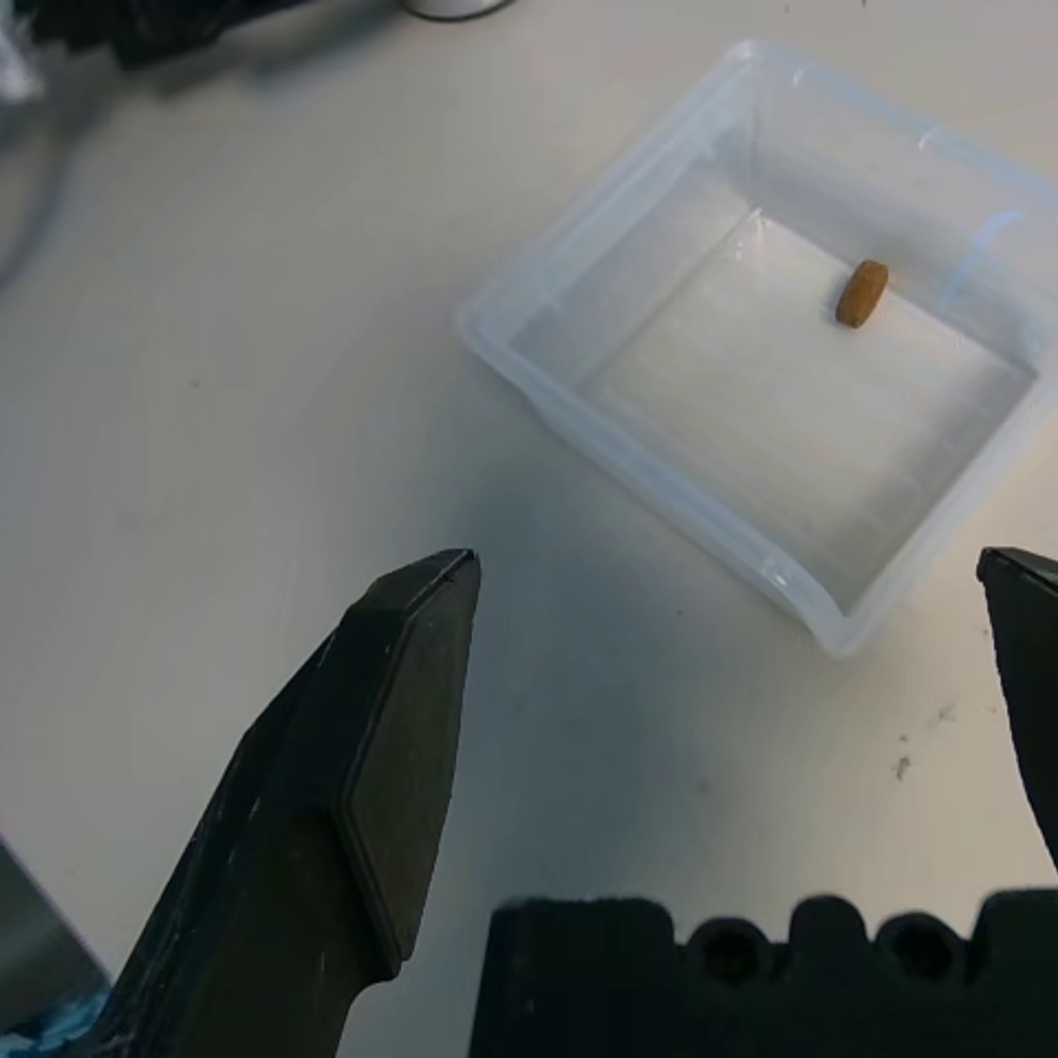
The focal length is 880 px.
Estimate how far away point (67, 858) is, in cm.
20.7
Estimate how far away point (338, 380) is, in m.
0.253
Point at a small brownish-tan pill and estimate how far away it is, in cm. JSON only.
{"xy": [862, 294], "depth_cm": 22.5}
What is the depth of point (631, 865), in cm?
19.1
